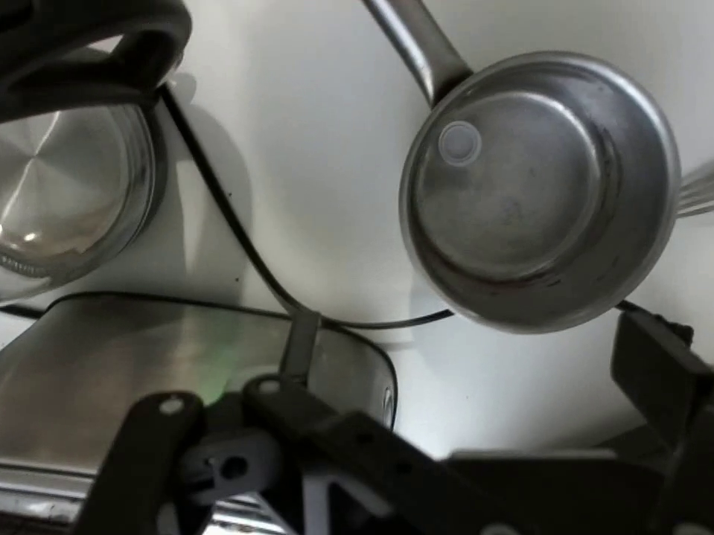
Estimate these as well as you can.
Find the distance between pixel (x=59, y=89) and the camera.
approximately 23.5 cm
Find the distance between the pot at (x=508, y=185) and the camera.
approximately 37.9 cm
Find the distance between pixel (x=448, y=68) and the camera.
approximately 29.1 cm
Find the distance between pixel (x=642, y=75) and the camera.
approximately 36.0 cm
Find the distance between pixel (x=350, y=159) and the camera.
approximately 38.1 cm
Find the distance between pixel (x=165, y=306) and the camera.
approximately 37.4 cm
